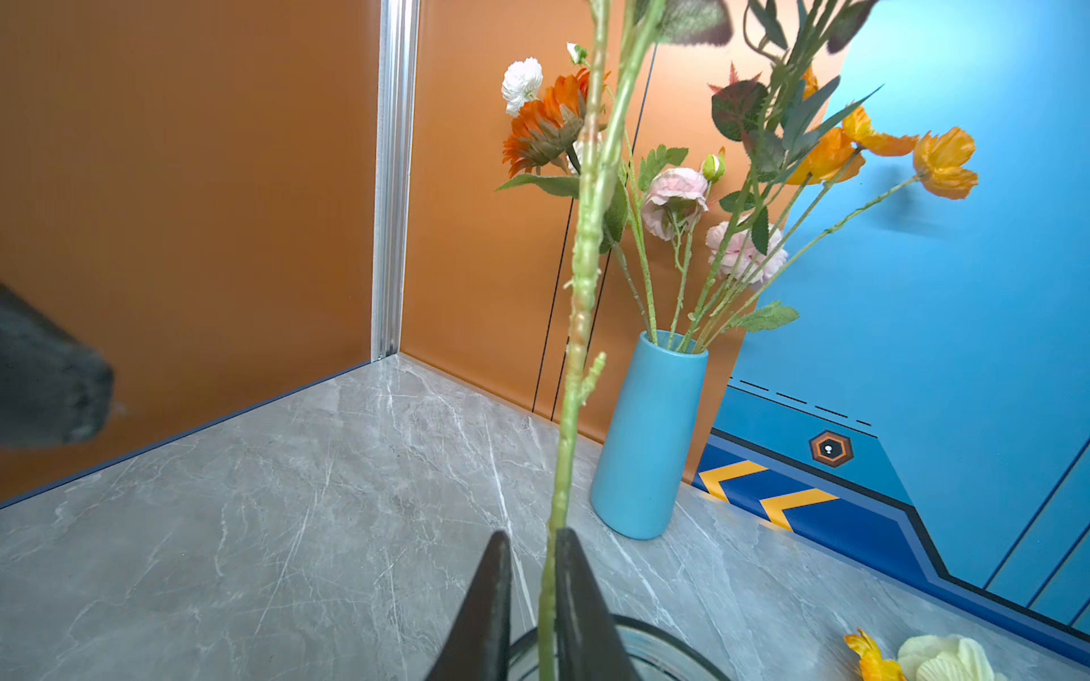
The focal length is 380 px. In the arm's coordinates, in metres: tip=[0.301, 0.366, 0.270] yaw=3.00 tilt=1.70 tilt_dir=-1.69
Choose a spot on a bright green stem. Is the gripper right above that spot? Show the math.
Bright green stem: pixel (592, 206)
Spot straight below the gripper: below the picture
Gap right in the picture: about 0.007 m
Gap up in the picture: about 0.037 m
Picture right, in the arm's axes = (cos(yaw), sin(yaw)) = (cos(3.00), sin(3.00)) = (-0.990, 0.141)
Picture up, in the arm's axes = (-sin(yaw), cos(yaw)) = (-0.141, -0.990)
Move = gap right * picture right + gap up * picture up = 0.007 * (-0.990, 0.141) + 0.037 * (-0.141, -0.990) = (-0.012, -0.036) m
New position = tip + move = (0.301, 0.366) + (-0.012, -0.036) = (0.289, 0.330) m
Distance to move = sqrt((-0.012)^2 + (-0.036)^2) = 0.038 m
Lined up (within 0.02 m)? 0.038 >= 0.02, so no
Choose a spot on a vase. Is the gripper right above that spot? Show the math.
Vase: pixel (645, 452)
Spot straight below the gripper: below the picture
Gap right in the picture: about 0.150 m
Gap up in the picture: about 0.273 m
Picture right, in the arm's axes = (cos(yaw), sin(yaw)) = (cos(3.00), sin(3.00)) = (-0.990, 0.141)
Picture up, in the arm's axes = (-sin(yaw), cos(yaw)) = (-0.141, -0.990)
Move = gap right * picture right + gap up * picture up = 0.150 * (-0.990, 0.141) + 0.273 * (-0.141, -0.990) = (-0.187, -0.249) m
New position = tip + move = (0.301, 0.366) + (-0.187, -0.249) = (0.114, 0.117) m
Distance to move = sqrt((-0.187)^2 + (-0.249)^2) = 0.311 m
Lined up (within 0.02 m)? 0.311 >= 0.02, so no
